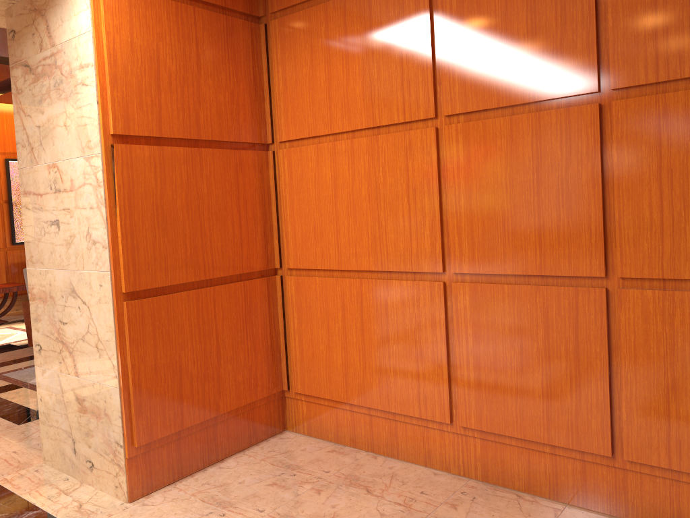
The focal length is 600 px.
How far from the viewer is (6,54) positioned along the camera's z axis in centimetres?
636

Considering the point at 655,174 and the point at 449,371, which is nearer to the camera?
the point at 655,174

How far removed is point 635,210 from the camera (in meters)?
2.50

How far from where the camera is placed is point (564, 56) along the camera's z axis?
2638 millimetres

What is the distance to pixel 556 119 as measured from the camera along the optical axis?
2679mm

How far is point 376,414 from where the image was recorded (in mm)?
3464

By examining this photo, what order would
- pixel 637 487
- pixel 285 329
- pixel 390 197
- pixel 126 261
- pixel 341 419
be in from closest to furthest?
pixel 637 487, pixel 126 261, pixel 390 197, pixel 341 419, pixel 285 329

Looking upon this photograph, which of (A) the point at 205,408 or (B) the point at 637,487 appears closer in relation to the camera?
(B) the point at 637,487

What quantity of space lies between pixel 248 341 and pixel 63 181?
1397 millimetres

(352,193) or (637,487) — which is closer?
(637,487)

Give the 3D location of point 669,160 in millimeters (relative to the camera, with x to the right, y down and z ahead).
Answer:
(1310, -299, 2411)

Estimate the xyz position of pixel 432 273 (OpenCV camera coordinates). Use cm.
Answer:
(47, 20, 316)

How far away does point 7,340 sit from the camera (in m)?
7.65

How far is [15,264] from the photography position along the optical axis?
10144mm

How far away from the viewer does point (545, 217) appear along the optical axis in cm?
274

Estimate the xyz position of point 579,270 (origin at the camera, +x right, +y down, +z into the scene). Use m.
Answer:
(1.05, 0.16, 2.66)

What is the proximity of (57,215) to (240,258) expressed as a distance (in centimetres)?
104

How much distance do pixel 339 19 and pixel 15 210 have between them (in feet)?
28.7

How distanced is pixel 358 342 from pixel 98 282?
4.78ft

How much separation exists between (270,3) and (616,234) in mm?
2461

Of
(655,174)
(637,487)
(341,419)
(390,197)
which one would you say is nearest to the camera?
(655,174)

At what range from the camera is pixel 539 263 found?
278 centimetres

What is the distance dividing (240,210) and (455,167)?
1.36 m
